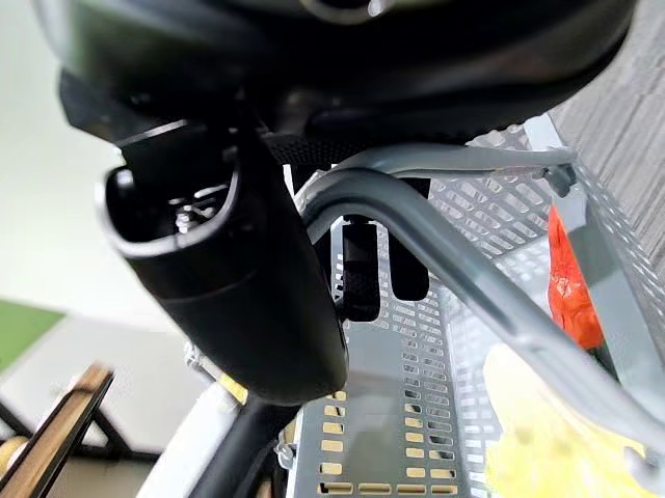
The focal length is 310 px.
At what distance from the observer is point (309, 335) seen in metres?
0.064

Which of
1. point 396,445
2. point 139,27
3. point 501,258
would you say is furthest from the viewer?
point 501,258

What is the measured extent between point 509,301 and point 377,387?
0.247m

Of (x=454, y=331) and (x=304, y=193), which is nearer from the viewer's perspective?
(x=304, y=193)

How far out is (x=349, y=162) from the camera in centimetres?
7.5

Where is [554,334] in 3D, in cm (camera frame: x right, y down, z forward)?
(5.9, 2.0, 8.2)

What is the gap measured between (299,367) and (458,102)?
6.0cm

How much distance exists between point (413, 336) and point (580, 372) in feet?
0.890

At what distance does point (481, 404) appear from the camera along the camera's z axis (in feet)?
0.987

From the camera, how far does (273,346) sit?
0.061 meters

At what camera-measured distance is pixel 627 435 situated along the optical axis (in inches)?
4.51

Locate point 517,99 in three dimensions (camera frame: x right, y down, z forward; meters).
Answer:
(0.033, -0.028, 0.056)

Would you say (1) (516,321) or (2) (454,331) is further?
(2) (454,331)

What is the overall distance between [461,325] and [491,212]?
15.0 cm

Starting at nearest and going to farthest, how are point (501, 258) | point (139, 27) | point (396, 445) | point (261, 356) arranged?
point (139, 27), point (261, 356), point (396, 445), point (501, 258)

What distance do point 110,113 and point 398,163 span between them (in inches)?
2.19

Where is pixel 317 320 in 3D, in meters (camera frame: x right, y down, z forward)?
(-0.003, 0.013, 0.064)

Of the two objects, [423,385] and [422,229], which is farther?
[423,385]

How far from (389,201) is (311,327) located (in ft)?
0.112

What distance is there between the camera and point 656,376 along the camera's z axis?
142 mm

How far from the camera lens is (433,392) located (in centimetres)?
32.1

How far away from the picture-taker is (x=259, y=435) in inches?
8.29

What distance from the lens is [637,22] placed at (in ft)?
2.428
